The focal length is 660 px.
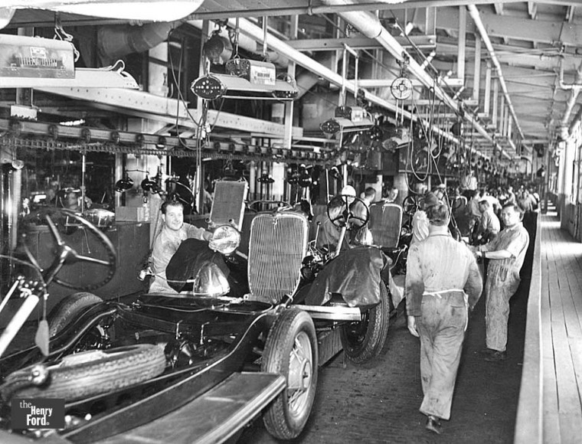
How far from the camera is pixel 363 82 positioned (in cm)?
1289

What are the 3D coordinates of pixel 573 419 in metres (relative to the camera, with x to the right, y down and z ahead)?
(2.10, 1.47, 4.94)

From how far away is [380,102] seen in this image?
1470 cm

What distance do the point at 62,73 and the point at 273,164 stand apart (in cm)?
1167

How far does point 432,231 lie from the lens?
5.43 m

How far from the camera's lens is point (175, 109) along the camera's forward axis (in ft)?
36.3

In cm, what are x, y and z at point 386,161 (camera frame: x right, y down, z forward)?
(253, -161, 1758)

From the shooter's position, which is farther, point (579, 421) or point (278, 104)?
point (278, 104)

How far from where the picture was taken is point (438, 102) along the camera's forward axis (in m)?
15.1

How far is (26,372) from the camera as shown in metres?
3.01

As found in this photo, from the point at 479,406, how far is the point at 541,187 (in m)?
42.8

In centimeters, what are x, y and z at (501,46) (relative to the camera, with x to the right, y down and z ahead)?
(462, -384, 1452)

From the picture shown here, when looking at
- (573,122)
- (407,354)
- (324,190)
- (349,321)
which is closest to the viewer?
(349,321)

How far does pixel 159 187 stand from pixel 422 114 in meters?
9.71

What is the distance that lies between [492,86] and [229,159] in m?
13.4

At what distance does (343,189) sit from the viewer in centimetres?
945

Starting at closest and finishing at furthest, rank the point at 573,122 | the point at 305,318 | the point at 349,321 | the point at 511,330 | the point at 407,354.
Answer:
the point at 305,318 < the point at 349,321 < the point at 407,354 < the point at 511,330 < the point at 573,122

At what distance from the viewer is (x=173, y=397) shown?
11.2ft

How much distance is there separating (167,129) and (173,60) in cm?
177

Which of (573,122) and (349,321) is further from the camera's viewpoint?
(573,122)

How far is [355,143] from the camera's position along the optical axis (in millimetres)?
13250

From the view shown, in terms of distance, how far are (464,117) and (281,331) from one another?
11932 mm

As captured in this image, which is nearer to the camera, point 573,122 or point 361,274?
point 361,274
